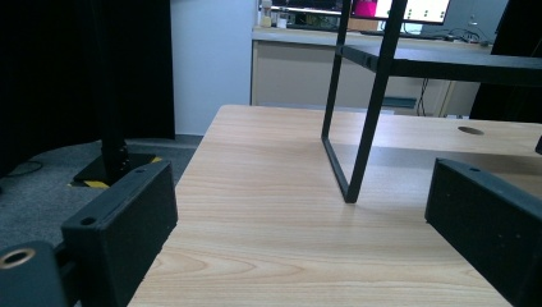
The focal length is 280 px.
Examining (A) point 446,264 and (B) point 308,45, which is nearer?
(A) point 446,264

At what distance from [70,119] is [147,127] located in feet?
1.380

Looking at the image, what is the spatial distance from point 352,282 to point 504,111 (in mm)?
1740

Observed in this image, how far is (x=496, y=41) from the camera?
1.342 meters

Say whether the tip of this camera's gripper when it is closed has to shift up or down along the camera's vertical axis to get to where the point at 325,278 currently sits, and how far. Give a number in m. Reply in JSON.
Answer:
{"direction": "down", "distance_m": 0.089}

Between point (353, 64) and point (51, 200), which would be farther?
point (353, 64)

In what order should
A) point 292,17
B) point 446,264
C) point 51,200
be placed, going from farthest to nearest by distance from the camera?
1. point 292,17
2. point 51,200
3. point 446,264

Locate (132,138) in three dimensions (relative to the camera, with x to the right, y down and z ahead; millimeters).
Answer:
(-862, -93, 1717)

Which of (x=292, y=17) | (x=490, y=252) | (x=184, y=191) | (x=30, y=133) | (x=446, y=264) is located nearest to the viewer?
(x=490, y=252)

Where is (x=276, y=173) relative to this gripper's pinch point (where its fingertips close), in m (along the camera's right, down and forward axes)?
(-0.002, 0.019, 0.257)

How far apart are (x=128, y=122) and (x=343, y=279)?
5.244 feet

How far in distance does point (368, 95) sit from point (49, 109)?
1.804 m

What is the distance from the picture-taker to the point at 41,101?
144.1 cm

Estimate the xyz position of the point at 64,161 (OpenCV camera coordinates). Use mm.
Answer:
(-1163, 45, 1549)

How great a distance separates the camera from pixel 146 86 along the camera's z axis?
1.456 metres

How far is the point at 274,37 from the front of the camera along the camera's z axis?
5.033ft

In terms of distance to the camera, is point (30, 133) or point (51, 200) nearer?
point (51, 200)

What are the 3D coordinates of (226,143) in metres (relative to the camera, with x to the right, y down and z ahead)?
(-0.072, -0.016, 0.455)

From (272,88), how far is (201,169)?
4.536 feet

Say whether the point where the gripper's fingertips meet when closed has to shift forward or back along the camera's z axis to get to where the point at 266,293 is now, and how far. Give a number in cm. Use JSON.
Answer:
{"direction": "forward", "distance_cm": 8.5}

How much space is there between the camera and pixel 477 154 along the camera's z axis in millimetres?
492

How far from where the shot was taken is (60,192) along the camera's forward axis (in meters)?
1.284

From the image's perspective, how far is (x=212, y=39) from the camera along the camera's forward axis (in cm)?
153.1

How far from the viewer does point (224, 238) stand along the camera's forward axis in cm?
24.8

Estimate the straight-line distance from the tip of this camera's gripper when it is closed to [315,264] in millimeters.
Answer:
144

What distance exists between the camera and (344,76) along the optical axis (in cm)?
165.4

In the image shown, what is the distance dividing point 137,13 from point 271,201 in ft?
4.523
